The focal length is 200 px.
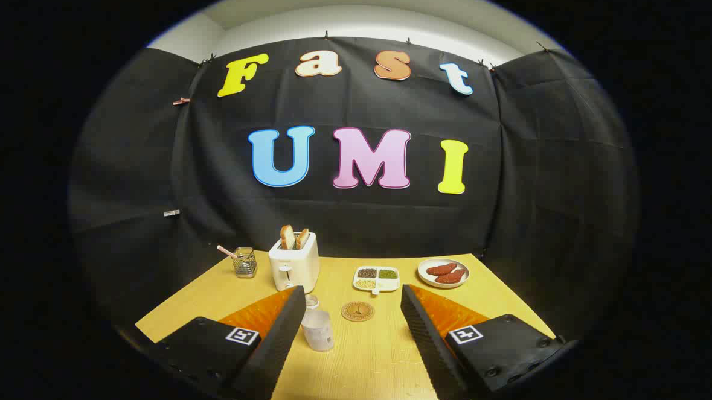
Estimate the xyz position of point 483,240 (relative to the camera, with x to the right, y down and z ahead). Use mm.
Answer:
(763, 269, 984)

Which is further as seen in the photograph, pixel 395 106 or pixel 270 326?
pixel 395 106

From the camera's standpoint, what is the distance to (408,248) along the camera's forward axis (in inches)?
37.33

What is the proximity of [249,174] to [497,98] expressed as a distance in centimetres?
159.6

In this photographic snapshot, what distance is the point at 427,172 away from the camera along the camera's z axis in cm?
90.7

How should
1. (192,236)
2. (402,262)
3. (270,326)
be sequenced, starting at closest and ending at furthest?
1. (270,326)
2. (402,262)
3. (192,236)

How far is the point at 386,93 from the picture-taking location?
85.0 centimetres

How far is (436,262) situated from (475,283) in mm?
201

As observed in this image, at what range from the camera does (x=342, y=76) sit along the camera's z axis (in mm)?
824

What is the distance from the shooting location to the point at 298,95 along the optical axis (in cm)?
82.4

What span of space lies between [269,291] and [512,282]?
125.5 cm

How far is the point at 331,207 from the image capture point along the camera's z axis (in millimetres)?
902

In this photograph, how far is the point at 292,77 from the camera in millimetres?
807

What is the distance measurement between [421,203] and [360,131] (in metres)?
0.484

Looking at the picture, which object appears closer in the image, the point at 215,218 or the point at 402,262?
the point at 402,262

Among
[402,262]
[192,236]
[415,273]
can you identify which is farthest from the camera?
[192,236]

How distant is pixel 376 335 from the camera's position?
0.363 m

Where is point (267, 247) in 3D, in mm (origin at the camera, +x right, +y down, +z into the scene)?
(-453, 271, 910)

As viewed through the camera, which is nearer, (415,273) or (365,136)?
(415,273)

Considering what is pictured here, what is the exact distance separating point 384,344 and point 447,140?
1005 mm

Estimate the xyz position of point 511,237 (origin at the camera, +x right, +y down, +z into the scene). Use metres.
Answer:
(0.901, 0.236, 0.861)

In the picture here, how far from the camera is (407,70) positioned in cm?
83.5

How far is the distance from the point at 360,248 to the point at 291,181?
0.489 m
